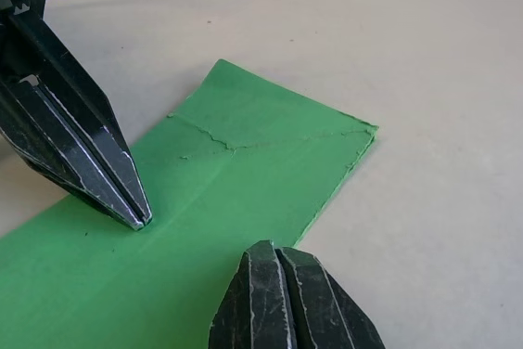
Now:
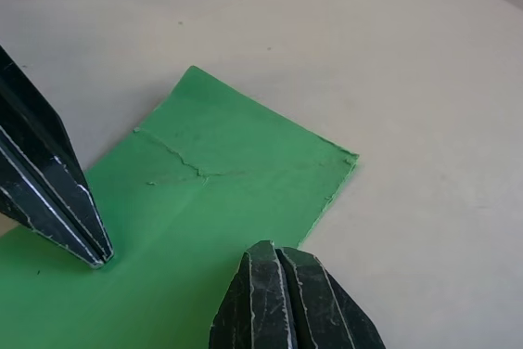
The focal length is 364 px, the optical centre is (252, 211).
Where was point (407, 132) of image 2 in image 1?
[420, 106]
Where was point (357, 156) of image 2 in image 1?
[377, 127]
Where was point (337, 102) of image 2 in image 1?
[354, 84]
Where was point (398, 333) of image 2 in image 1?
[415, 273]
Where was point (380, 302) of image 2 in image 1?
[399, 247]
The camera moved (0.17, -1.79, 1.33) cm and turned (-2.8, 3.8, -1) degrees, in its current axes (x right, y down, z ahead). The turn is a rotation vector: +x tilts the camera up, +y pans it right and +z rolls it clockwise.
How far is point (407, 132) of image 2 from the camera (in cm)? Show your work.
Match in image 1: (420, 106)
Lens distortion: small
Without the rotation = (420, 106) rotated by (2.8, -3.8, 1) degrees = (396, 92)
Parallax in y = 92 − 132 = -40 px
Pixels from centre = 92 − 211 = -119 px
Depth = (focal length × move down − pixels from centre × move ahead) / parallax = (364 × (-1.79) − (-119) × 1.33) / (-40) = (-651.56 − (-158.27)) / (-40) = -493.29 / (-40) = 12.3 cm
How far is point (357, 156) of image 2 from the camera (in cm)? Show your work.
Match in image 1: (377, 127)
Lens distortion: small
Without the rotation = (377, 127) rotated by (2.8, -3.8, 1) degrees = (353, 112)
Parallax in y = 112 − 156 = -44 px
Pixels from centre = 112 − 211 = -99 px
Depth = (focal length × move down − pixels from centre × move ahead) / parallax = (364 × (-1.79) − (-99) × 1.33) / (-44) = (-651.56 − (-131.67)) / (-44) = -519.89 / (-44) = 11.8 cm
